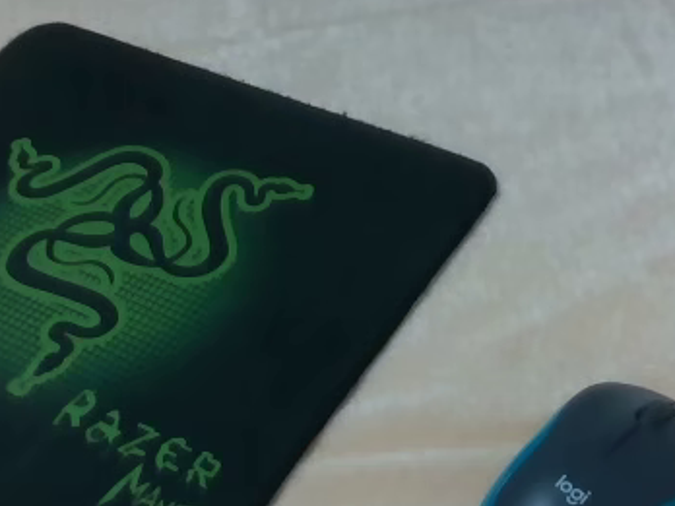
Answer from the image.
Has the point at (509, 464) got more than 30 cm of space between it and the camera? Yep.
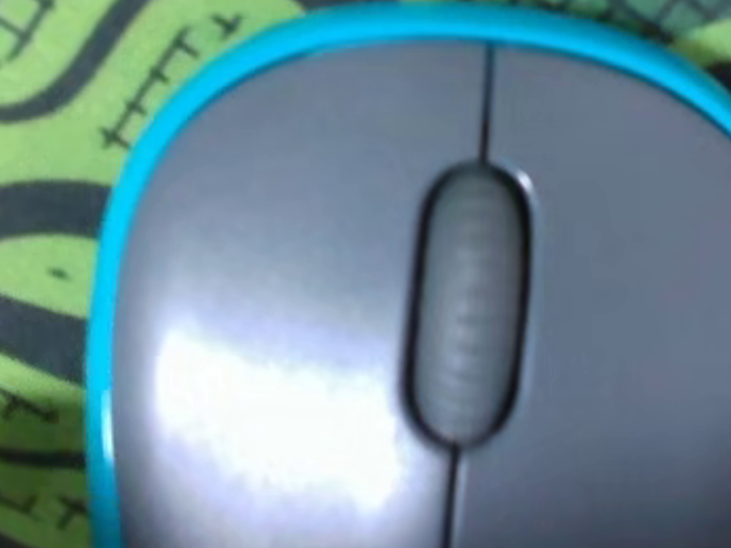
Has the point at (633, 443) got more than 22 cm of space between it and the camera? Nope.
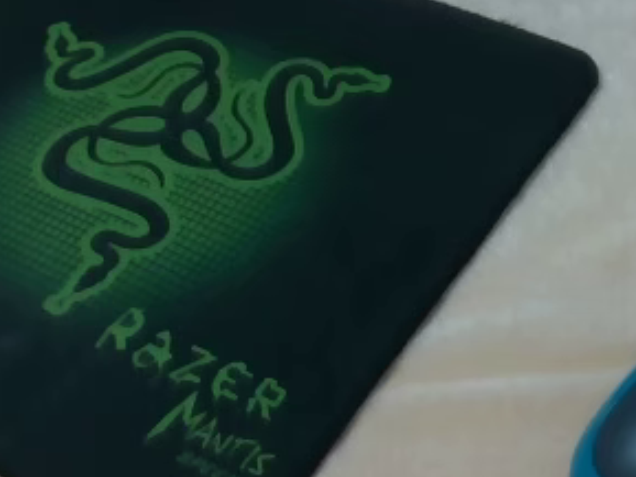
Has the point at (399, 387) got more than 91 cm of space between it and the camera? Nope.
